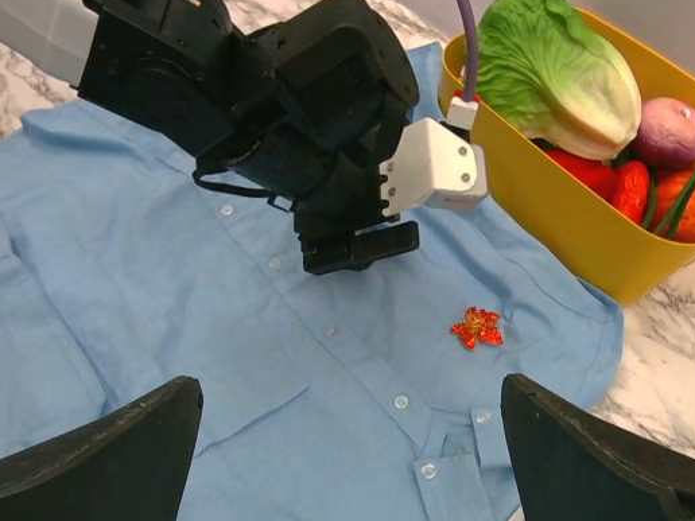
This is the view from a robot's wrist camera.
If the camera image were accidentally flipped horizontally once, which side of the gripper would the red ornament be on, right or left?
left
On which side of the red ornament, right or left as the camera sees it, should a brace go so it doesn't tip when the gripper pushes it sideways?
right
